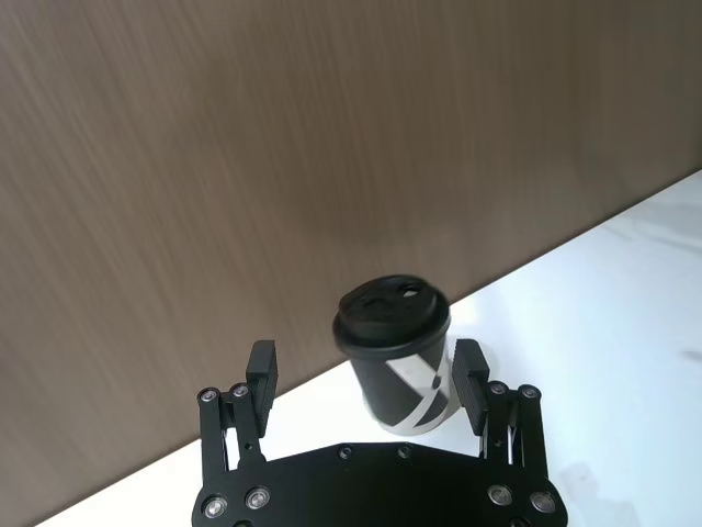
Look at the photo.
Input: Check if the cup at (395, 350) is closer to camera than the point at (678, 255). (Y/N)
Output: Y.
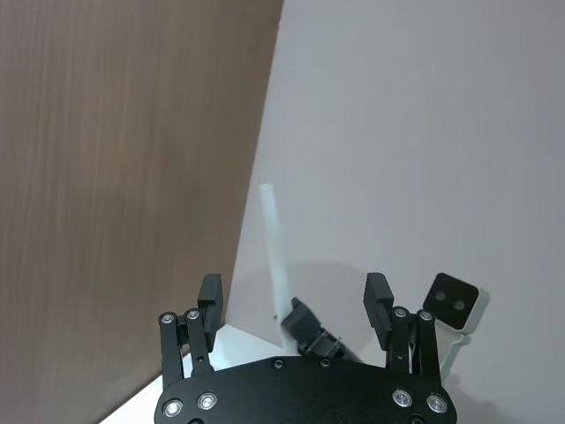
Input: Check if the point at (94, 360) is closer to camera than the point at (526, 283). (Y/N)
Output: Y.
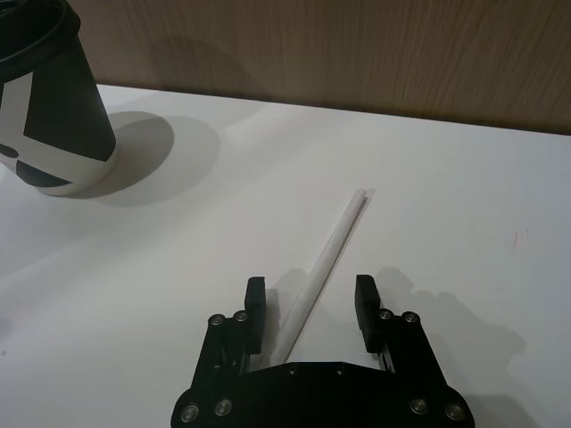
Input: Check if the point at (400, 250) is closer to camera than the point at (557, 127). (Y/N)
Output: Y.
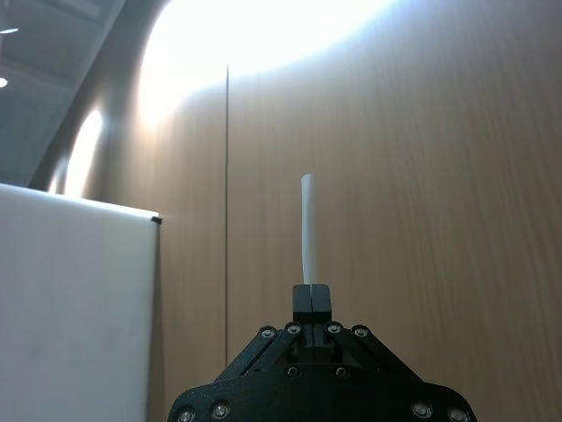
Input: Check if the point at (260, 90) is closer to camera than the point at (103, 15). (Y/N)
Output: Y.
